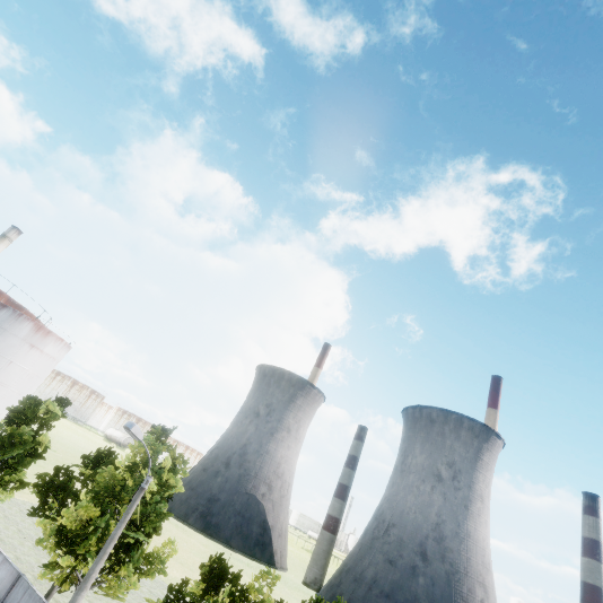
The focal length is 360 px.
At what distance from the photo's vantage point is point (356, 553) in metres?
77.7

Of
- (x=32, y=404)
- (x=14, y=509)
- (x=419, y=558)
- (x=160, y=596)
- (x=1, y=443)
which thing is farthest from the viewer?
(x=419, y=558)

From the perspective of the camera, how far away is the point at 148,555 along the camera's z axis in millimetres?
18657

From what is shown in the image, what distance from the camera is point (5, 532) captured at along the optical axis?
3174 centimetres

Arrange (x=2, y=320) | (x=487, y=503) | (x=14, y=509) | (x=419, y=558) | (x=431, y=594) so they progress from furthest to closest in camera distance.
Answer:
(x=487, y=503), (x=419, y=558), (x=431, y=594), (x=2, y=320), (x=14, y=509)

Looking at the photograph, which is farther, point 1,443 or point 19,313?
point 19,313

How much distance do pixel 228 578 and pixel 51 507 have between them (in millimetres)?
12880

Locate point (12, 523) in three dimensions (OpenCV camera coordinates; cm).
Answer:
(-2588, 1981, 3456)

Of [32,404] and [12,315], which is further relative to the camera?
[12,315]

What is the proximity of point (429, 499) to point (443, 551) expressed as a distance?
8.90 meters

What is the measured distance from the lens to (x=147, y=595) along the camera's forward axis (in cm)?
3375

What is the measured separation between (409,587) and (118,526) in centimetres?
7205

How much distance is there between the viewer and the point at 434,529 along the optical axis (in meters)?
72.9

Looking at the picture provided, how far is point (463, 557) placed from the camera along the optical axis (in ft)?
230

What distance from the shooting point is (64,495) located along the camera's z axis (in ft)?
75.1

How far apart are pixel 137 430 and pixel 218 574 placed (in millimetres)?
7283

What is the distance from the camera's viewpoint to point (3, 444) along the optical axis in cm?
2464

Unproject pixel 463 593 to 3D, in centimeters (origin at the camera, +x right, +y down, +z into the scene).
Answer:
(2906, 5164, 6649)

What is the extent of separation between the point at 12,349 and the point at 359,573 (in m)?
71.3

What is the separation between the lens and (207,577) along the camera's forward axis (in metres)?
16.7

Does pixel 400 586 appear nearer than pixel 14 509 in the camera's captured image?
No

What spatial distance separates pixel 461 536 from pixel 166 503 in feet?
245

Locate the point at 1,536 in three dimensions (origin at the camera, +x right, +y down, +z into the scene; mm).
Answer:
(-23705, 18539, 30555)
